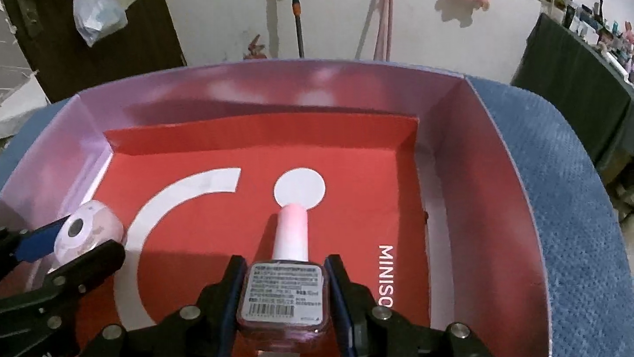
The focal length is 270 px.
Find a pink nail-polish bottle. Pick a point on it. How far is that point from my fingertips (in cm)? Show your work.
Where the fingertips would meet: pixel (286, 269), depth: about 12.9 cm
Pink nail-polish bottle: pixel (284, 302), depth: about 9.0 cm
Forward = object depth - fingertip depth = 9.0 - 12.9 = -3.9 cm
Right of the fingertips: about -0.1 cm
Down from the fingertips: about 0.2 cm
Straight-line distance = sqrt(forward^2 + right^2 + down^2) = sqrt((-3.9)^2 + (-0.1)^2 + 0.2^2) = 3.9 cm
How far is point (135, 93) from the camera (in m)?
0.181
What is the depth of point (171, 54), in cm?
120.8
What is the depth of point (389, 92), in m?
0.145
